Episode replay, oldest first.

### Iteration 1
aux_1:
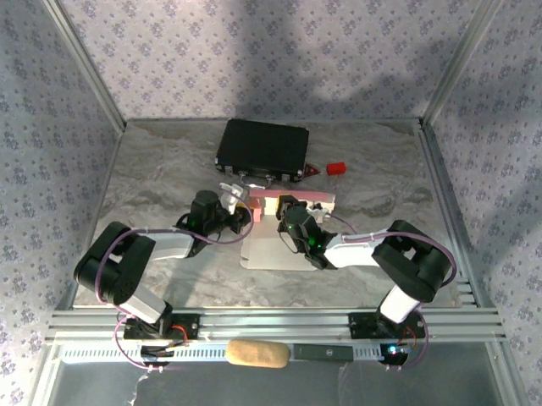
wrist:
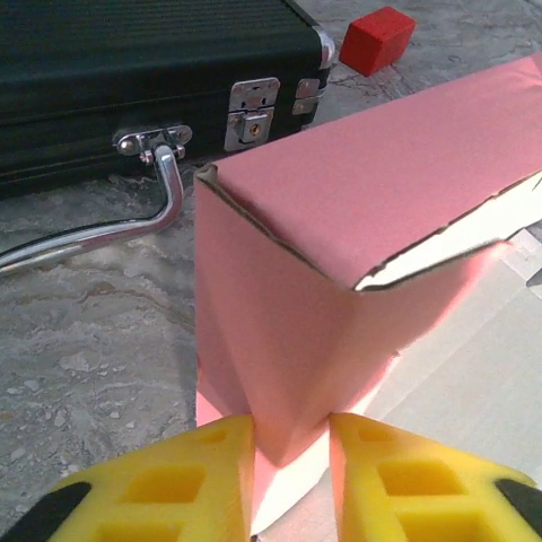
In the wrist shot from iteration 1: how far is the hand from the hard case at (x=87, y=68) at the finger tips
Approximately 16.1 cm.
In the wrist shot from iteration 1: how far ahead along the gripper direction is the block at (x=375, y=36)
That'd be 29.3 cm.

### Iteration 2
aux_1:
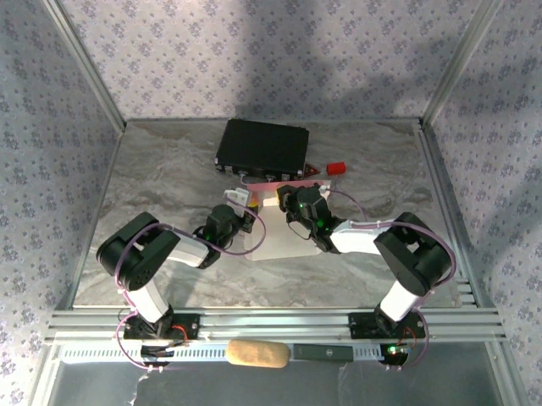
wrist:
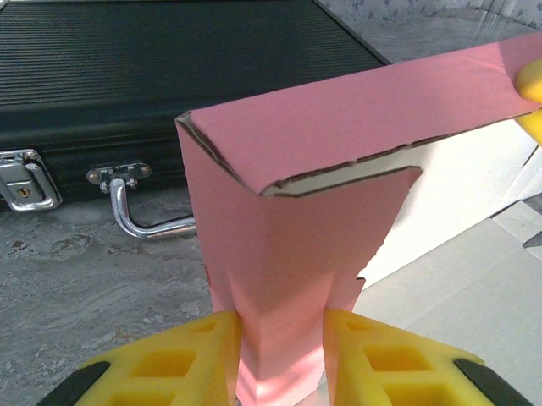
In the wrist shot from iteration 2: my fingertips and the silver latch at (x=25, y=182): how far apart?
16.8 cm.
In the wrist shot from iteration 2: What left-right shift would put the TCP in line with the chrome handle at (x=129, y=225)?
It's 8.5 cm to the left.

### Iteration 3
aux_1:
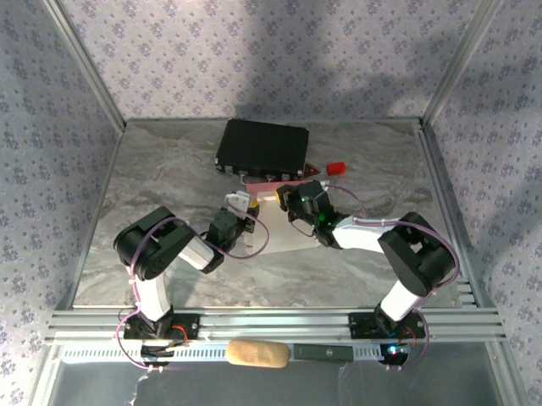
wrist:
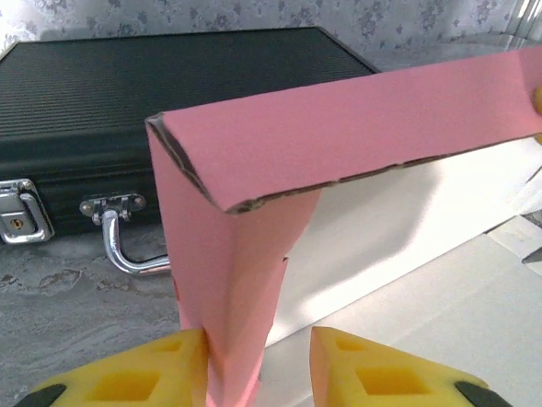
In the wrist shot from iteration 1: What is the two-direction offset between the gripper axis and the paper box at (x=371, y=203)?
The offset is 1.2 cm to the right and 5.2 cm up.
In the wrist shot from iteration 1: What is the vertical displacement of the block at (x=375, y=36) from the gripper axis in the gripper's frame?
8.8 cm up in the wrist view.
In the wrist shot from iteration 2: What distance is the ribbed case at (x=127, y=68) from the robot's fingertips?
roughly 19.5 cm
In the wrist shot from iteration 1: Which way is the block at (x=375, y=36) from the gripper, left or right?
From what I can see, right.
